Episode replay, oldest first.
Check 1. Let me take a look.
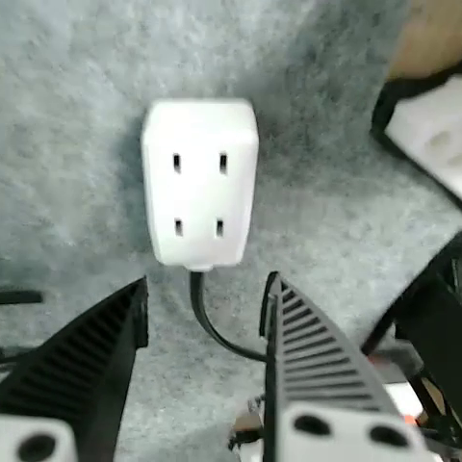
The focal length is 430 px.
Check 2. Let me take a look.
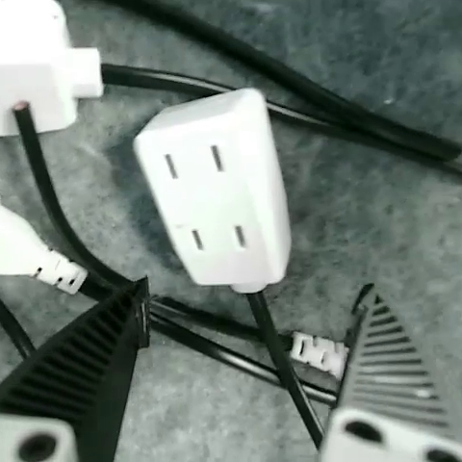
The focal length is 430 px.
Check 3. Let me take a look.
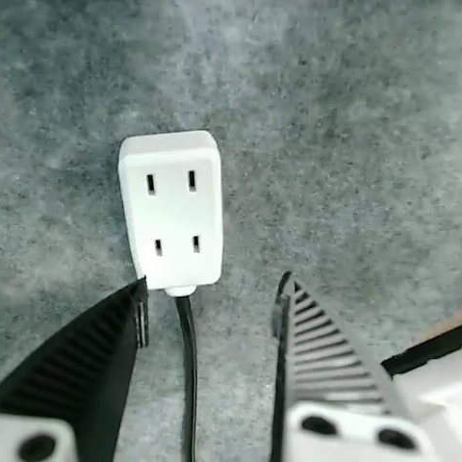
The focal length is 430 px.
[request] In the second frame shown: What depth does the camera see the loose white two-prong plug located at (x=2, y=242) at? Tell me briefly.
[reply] Looks like 13.2 centimetres.
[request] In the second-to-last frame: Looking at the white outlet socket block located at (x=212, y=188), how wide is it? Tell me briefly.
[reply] Maybe 3.6 centimetres.
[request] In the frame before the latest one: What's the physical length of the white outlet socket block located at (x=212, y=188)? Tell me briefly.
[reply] It's 6.0 centimetres long.
